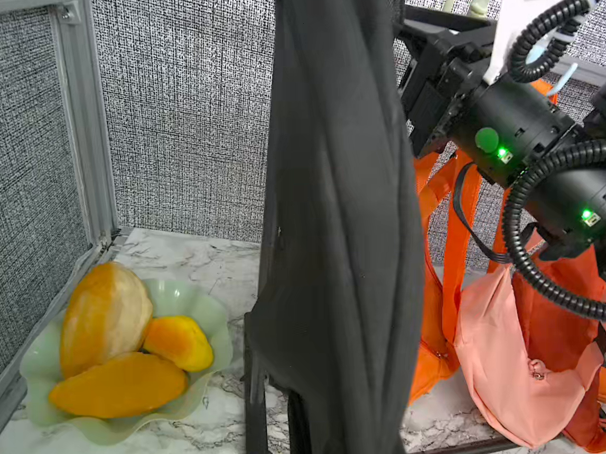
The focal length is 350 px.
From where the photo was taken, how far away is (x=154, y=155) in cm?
71.4

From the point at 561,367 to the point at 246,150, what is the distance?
64.4cm

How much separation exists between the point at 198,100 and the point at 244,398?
469 millimetres

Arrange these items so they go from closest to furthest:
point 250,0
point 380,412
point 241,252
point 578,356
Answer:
point 380,412 < point 578,356 < point 250,0 < point 241,252

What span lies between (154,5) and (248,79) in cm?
16.5

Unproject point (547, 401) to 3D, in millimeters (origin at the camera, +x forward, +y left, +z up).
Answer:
(466, -352, -235)

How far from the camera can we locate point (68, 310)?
483 mm

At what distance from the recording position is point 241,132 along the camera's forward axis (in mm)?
692

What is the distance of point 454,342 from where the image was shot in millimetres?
435

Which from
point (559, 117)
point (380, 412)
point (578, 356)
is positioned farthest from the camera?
point (578, 356)

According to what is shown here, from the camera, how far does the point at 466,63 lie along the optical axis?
0.627ft

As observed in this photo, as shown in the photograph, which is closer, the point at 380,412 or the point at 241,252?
the point at 380,412

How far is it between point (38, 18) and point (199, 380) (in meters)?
0.50

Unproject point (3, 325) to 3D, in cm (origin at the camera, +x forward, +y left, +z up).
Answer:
(55.0, 39.9, -12.5)

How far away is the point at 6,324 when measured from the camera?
1.812 ft

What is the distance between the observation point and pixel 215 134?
692mm

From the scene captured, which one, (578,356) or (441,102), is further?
(578,356)

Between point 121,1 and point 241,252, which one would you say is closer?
point 121,1

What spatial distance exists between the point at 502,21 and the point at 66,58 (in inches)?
25.27

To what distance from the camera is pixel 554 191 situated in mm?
182

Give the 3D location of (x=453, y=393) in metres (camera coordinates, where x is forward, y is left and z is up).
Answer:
(0.551, -0.246, -0.254)

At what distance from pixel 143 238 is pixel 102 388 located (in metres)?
0.34

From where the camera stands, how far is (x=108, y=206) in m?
0.74
